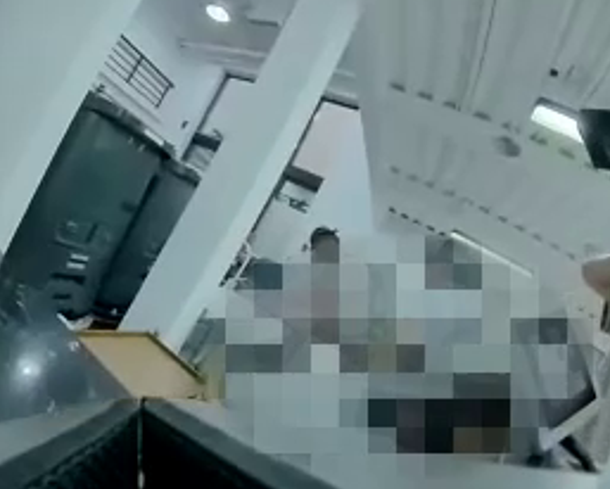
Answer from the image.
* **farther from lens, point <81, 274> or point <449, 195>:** Point <449, 195>.
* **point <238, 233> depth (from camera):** 1.57 m.
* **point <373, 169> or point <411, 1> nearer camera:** Point <411, 1>.
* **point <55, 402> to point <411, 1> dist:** 2.65 m.
